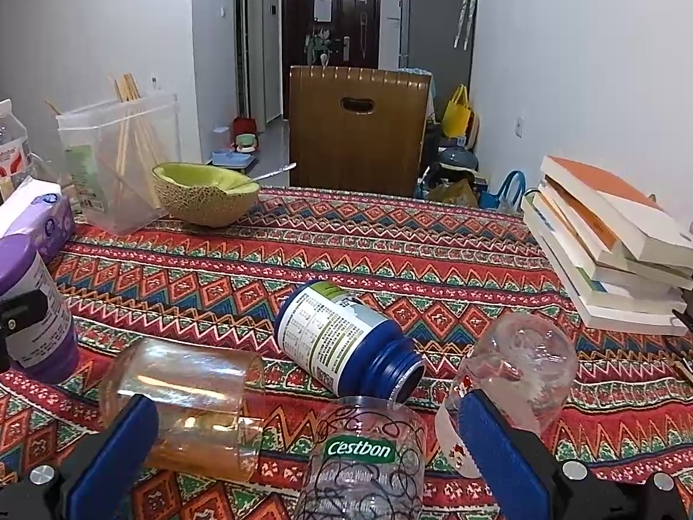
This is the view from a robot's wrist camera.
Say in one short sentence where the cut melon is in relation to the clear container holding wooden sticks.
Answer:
The cut melon is next to the clear container, on its right.
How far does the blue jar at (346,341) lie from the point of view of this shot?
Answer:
Approx. 220mm
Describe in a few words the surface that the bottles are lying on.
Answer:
A table with a red patterned cloth
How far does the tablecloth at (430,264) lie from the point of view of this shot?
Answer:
Approx. 393mm
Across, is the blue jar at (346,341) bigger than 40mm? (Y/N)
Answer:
Y
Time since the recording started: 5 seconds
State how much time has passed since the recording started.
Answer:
5 seconds
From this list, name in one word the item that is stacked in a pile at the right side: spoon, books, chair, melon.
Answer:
Books
